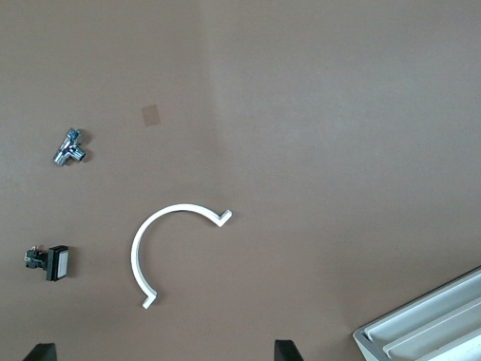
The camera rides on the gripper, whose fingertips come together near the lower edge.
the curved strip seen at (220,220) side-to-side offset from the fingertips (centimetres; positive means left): -5.4
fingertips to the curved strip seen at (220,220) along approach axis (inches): 15.5
